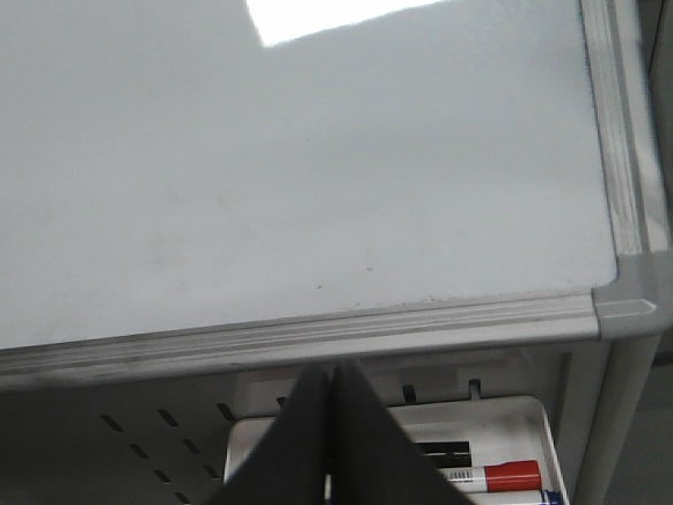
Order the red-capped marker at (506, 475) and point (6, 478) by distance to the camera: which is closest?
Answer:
the red-capped marker at (506, 475)
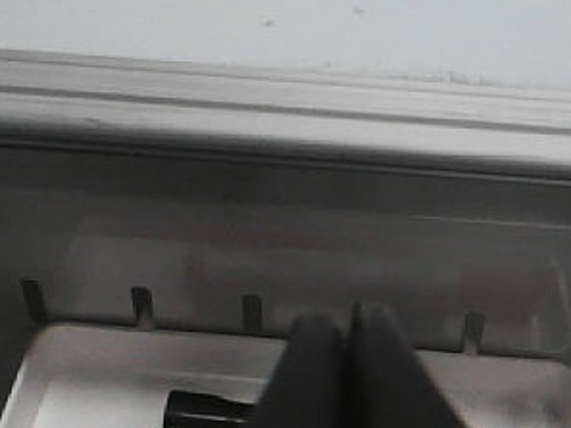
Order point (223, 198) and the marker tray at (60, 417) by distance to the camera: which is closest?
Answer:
point (223, 198)
